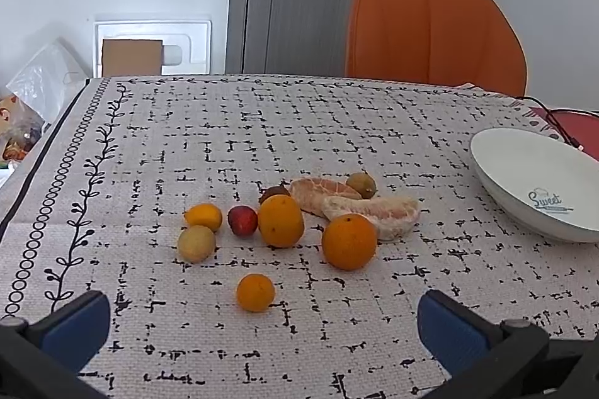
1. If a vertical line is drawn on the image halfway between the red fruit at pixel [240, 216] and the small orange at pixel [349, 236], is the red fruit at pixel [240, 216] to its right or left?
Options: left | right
left
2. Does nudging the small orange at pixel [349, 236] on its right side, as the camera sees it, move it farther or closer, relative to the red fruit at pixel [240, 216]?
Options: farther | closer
closer
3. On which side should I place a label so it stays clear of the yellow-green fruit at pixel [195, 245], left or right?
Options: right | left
right
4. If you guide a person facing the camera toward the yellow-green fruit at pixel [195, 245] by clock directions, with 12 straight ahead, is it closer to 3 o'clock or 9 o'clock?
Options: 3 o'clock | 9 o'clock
3 o'clock
